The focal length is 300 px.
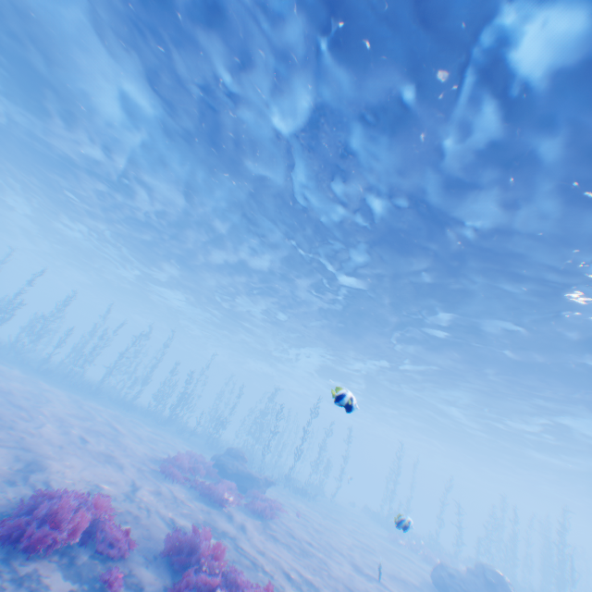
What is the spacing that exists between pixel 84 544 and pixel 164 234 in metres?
20.0

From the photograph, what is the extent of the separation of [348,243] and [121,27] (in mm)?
11721

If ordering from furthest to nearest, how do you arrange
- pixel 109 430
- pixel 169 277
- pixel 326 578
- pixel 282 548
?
1. pixel 169 277
2. pixel 109 430
3. pixel 282 548
4. pixel 326 578

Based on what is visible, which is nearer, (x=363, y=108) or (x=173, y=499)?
(x=363, y=108)

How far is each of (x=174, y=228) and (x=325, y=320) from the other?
43.8ft

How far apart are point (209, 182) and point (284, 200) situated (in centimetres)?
424

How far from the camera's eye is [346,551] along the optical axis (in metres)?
14.8

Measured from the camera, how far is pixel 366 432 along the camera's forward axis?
72.0 meters

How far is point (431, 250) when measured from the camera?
12.9 meters

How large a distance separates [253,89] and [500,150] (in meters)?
7.97

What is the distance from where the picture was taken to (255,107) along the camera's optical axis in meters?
10.5

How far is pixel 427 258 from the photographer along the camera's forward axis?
13445mm

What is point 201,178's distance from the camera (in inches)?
594

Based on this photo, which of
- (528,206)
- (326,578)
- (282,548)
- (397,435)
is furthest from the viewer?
(397,435)

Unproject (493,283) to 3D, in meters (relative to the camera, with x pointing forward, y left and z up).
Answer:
(13.12, -8.75, 0.55)

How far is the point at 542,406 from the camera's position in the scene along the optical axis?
21500 millimetres

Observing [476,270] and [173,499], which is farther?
[476,270]

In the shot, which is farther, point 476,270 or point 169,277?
point 169,277

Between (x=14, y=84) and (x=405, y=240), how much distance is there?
20659 mm

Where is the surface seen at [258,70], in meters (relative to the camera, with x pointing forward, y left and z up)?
(9.40, 1.19, 7.15)

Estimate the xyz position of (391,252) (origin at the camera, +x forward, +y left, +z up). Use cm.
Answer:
(1405, -454, 209)

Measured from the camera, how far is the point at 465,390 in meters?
24.8

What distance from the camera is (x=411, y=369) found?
25688mm
